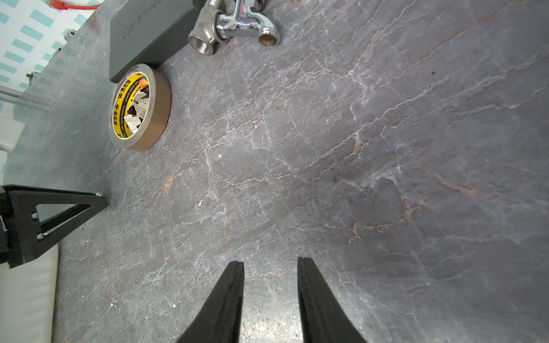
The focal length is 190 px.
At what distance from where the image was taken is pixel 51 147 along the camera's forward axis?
15.78 inches

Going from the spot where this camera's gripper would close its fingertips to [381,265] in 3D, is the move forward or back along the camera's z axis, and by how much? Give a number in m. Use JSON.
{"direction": "forward", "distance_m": 0.023}

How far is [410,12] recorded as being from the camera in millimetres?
131

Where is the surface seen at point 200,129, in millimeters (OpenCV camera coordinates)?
(-74, -36, 206)

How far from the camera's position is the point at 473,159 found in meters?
0.106

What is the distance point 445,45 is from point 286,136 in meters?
0.115

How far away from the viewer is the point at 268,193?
159 millimetres

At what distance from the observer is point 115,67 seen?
0.262m

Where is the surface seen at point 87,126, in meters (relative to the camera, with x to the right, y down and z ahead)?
(-0.319, -0.064, 0.335)

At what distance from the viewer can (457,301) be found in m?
0.101

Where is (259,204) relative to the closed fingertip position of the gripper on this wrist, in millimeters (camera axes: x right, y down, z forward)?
(-10, -20, 66)

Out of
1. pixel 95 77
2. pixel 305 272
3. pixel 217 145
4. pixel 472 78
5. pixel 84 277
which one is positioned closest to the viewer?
pixel 305 272

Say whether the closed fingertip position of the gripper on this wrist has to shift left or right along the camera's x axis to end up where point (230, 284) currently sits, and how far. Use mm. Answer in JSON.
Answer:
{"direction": "left", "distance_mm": 17}

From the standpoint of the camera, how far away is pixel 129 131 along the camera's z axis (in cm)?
25.5

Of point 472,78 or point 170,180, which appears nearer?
point 472,78

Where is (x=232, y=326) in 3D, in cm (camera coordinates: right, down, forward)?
(-1.6, 6.3, 8.0)

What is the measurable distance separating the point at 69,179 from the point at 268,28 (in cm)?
41.5

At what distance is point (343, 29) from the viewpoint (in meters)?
0.151

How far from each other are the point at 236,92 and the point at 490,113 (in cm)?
18.2

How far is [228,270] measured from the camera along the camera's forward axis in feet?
0.284

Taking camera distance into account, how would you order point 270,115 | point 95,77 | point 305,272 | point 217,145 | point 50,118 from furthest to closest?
point 50,118, point 95,77, point 217,145, point 270,115, point 305,272

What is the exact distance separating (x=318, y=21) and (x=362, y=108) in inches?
3.25

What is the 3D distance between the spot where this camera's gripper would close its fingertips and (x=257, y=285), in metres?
0.069

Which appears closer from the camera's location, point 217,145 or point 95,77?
point 217,145

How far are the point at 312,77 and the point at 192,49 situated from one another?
16.4 cm
